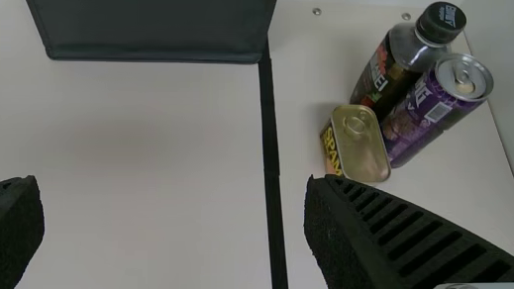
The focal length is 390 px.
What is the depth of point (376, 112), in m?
0.47
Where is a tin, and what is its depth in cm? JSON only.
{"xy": [358, 144], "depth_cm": 44.1}
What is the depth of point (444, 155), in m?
0.49
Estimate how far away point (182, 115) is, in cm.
50.0
